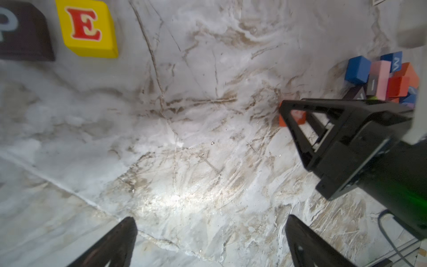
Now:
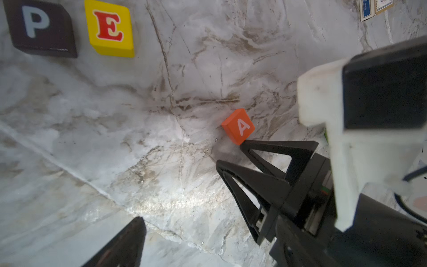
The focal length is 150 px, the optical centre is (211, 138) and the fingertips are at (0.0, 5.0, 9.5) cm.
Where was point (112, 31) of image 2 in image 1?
[88, 30]
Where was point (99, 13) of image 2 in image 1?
[73, 10]
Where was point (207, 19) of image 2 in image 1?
[198, 11]
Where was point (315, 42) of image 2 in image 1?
[320, 31]
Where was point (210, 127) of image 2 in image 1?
[205, 130]
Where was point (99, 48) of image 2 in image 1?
[76, 49]
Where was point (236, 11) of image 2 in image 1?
[231, 0]
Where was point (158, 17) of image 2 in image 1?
[143, 11]
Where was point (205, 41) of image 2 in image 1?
[197, 35]
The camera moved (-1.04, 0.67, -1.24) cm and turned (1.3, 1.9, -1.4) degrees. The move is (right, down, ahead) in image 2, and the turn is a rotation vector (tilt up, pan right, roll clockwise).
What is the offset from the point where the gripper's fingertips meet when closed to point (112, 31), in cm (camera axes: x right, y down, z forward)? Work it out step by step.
Same point in image 1: (88, 30)
Lens distortion: small
Corrected for the turn = (88, 30) rotated by (-1.3, -1.9, 1.4) degrees = (84, 29)
Parallax in x = 84 − 112 = -28 px
Pixels from centre = 84 − 211 = -127 px
Depth = (focal length × move right − pixels from centre × move ahead) / parallax = (150 × (-1.04) − (-127) × (-1.24)) / (-28) = (-156 − 157.48) / (-28) = -313.48 / (-28) = 11.2 cm
Right of the camera ≈ -7.4 cm
Down from the camera ≈ -7.5 cm
From the fingertips = (right, down, depth) − fingertips = (-7.4, -7.5, 11.2) − (0.0, 5.0, 9.5) = (-7.4, -12.5, 1.7) cm
Between the fingers? no
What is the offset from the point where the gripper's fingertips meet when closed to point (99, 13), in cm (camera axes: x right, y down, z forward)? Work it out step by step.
Same point in image 1: (73, 10)
Lens distortion: small
Corrected for the turn = (73, 10) rotated by (-1.3, -1.9, 1.4) degrees = (70, 9)
Parallax in x = 70 − 99 = -29 px
Pixels from centre = 70 − 211 = -141 px
Depth = (focal length × move right − pixels from centre × move ahead) / parallax = (150 × (-1.04) − (-141) × (-1.24)) / (-29) = (-156 − 174.84) / (-29) = -330.84 / (-29) = 11.4 cm
Right of the camera ≈ -8.4 cm
Down from the camera ≈ -8.9 cm
From the fingertips = (right, down, depth) − fingertips = (-8.4, -8.9, 11.4) − (0.0, 5.0, 9.5) = (-8.4, -13.9, 1.9) cm
Between the fingers? no
